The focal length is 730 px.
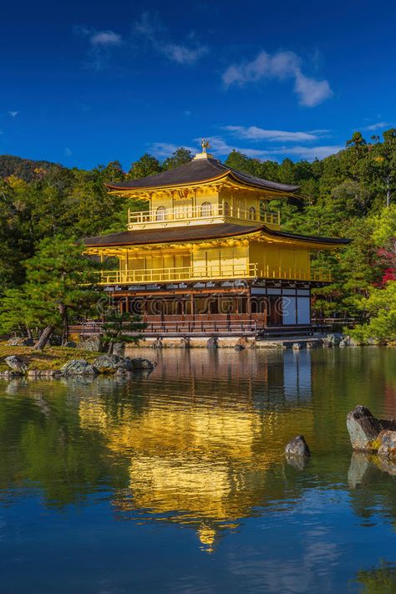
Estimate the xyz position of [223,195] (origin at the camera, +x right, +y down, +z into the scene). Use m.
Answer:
(1.92, -7.68, 55.25)

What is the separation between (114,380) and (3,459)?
12.5 meters

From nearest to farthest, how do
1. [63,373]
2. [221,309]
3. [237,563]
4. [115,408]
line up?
[237,563] → [115,408] → [63,373] → [221,309]

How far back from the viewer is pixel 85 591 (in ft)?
25.0

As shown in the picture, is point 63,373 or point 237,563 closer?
point 237,563

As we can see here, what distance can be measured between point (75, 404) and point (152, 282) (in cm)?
3275

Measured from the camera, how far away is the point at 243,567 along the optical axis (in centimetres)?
812

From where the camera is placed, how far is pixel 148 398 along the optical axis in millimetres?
20656

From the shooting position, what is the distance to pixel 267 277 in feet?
157

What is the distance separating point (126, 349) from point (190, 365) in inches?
518

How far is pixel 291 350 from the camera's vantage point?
1610 inches

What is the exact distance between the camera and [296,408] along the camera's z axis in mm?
18531

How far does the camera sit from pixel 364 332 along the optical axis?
3291 centimetres

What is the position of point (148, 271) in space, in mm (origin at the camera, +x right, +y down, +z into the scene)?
(-3831, -1996, 56469)

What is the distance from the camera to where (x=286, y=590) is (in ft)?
24.9

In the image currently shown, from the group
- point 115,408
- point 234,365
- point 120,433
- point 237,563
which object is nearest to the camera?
point 237,563

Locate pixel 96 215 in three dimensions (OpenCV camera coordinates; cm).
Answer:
(-984, -786, 7106)

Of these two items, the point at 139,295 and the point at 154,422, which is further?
the point at 139,295

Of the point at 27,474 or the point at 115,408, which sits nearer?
the point at 27,474

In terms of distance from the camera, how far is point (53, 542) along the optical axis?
29.4 ft

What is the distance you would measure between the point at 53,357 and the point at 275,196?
34.3 m

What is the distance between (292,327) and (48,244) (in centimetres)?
2407

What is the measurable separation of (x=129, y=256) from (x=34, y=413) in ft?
130
